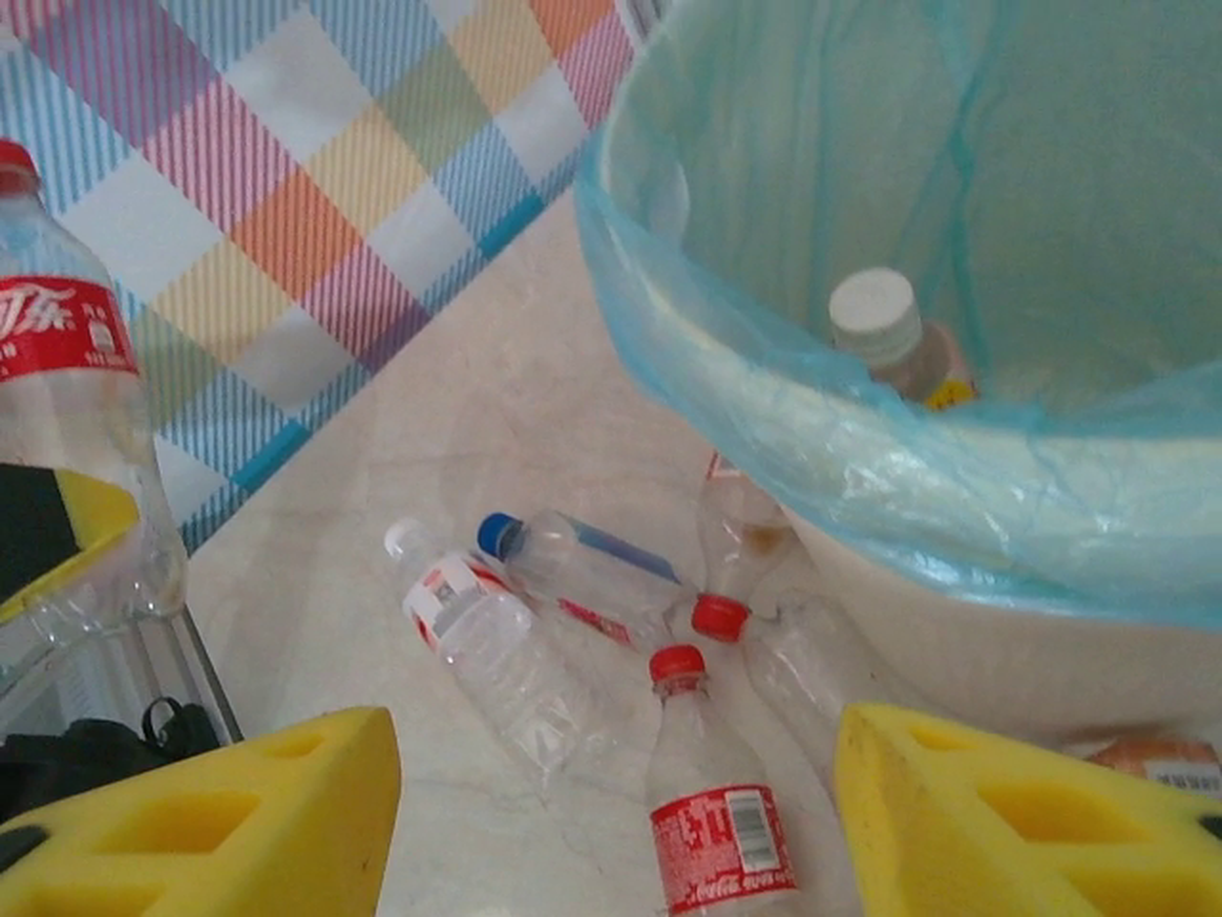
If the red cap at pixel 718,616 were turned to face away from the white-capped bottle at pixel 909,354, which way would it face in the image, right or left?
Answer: left
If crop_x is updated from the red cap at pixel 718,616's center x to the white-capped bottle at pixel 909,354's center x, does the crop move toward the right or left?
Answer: right
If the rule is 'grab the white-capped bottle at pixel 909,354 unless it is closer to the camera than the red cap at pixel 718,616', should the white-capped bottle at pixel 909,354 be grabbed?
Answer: no
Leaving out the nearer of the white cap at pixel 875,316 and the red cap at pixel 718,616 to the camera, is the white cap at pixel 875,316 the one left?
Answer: no
